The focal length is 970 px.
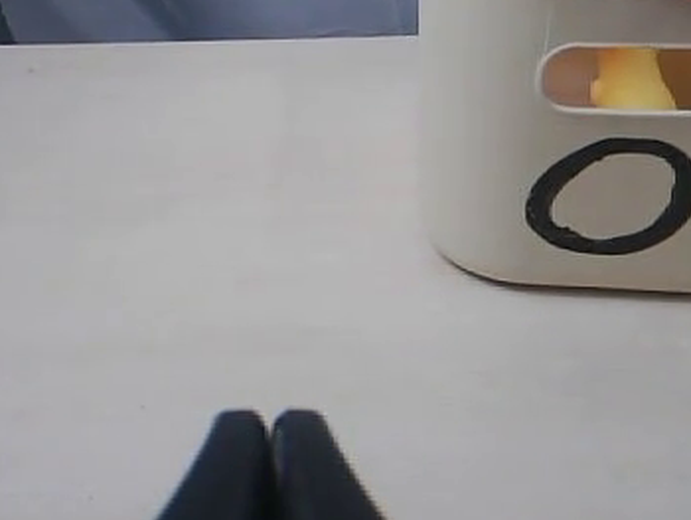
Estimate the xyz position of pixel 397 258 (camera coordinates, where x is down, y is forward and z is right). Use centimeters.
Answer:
(-0.1, 45.5, 2.4)

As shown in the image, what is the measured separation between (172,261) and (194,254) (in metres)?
0.01

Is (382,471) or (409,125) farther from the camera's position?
(409,125)

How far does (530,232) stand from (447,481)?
0.383ft

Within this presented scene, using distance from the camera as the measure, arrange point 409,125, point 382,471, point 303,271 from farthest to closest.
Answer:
1. point 409,125
2. point 303,271
3. point 382,471

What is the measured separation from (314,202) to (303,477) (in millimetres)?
399

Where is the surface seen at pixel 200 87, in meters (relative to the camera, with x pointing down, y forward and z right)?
(-0.108, 0.603, -0.091)

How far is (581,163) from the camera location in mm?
389

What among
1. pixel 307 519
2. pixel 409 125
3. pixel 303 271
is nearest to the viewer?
pixel 307 519

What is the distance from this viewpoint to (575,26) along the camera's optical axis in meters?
0.35

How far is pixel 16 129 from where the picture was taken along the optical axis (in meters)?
0.56

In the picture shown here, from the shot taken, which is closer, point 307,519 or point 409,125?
point 307,519

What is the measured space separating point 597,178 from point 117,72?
1.144 ft

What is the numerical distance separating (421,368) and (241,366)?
0.07 metres

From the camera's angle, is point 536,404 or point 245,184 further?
point 245,184

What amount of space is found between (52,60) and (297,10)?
0.26 meters

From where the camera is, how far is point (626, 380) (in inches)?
15.41

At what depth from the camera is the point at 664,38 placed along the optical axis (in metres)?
0.35

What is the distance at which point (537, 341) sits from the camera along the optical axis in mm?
409

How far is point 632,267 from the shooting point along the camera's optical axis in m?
0.42

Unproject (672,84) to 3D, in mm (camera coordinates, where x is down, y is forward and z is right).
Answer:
(-72, 407, 132)

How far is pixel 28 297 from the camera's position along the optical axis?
0.43 metres

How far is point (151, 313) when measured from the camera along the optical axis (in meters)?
0.42
